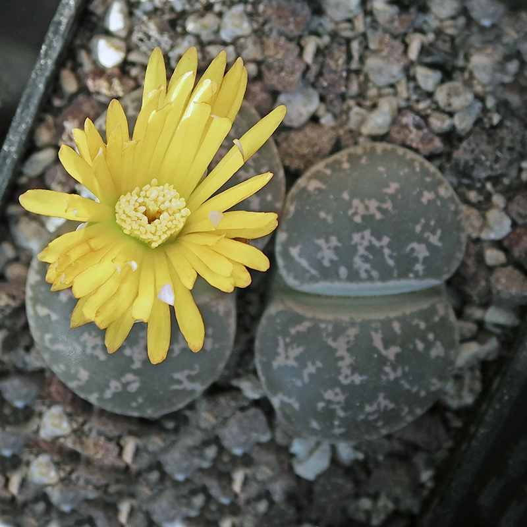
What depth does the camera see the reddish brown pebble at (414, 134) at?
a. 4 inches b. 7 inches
a. 4 inches
